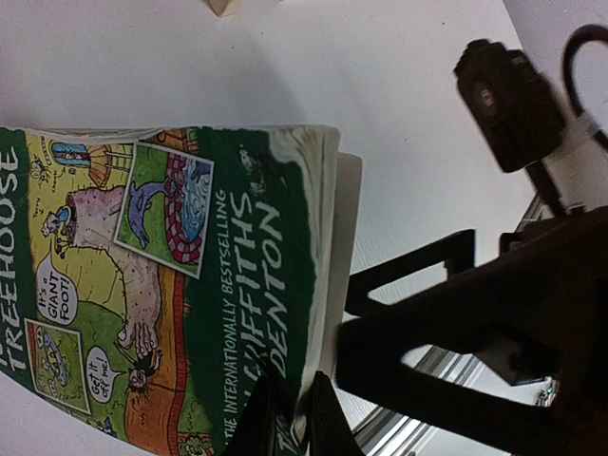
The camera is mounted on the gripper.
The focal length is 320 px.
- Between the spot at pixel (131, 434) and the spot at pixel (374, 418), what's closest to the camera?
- The spot at pixel (131, 434) is closer to the camera.
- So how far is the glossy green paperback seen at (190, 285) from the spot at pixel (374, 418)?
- They're about 28.8 cm apart.
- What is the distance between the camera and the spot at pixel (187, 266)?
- It's 9.6 cm away.
